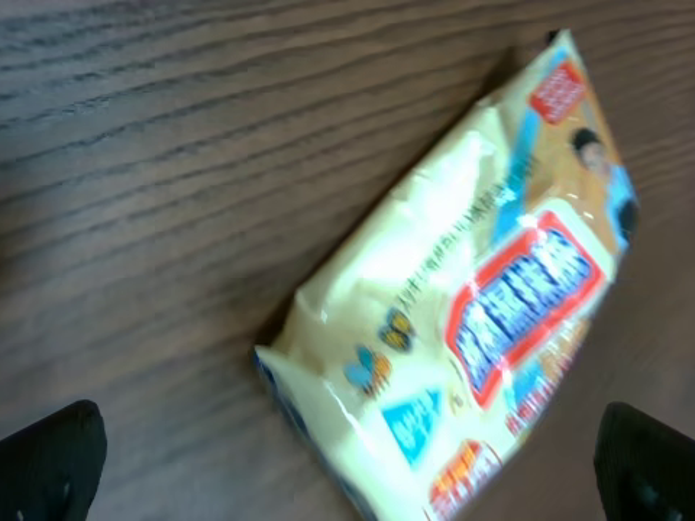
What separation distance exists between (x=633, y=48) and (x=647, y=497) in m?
0.338

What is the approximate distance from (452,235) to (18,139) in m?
0.150

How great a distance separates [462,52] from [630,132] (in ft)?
0.613

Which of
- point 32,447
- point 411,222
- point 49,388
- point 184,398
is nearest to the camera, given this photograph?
point 32,447

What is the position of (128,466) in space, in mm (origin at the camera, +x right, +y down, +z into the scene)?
(-68, 64, 144)

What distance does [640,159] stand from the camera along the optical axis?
1.137 ft

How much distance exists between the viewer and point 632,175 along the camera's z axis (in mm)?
341

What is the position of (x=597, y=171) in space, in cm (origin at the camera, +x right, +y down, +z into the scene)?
(11.1, -4.0, 21.0)

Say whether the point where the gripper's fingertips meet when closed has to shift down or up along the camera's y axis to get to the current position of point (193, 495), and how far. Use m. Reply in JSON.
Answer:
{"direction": "down", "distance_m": 0.046}

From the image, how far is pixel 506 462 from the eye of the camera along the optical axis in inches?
11.04

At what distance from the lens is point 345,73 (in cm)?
17.8

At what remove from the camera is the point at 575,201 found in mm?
204

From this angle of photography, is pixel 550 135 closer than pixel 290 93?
No

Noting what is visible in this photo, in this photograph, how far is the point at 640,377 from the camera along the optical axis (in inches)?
15.55

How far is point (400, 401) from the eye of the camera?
0.162m

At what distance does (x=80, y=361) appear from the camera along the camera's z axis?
5.22 inches

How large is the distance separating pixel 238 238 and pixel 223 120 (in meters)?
0.038

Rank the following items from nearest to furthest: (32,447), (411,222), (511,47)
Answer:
1. (32,447)
2. (411,222)
3. (511,47)

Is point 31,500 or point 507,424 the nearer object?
point 31,500

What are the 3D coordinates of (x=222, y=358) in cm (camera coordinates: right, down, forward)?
(-4.3, 3.3, 15.9)

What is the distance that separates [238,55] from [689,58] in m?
0.403

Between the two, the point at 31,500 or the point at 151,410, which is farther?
the point at 151,410

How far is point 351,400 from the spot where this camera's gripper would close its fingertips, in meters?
0.058

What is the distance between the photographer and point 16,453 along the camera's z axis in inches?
2.79

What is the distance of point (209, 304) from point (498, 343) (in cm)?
11.7

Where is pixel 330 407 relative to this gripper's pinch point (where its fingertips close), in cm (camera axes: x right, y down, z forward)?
(-0.3, 1.3, 5.4)

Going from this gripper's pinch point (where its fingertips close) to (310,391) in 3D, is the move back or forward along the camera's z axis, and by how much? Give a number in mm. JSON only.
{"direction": "forward", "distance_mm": 52}
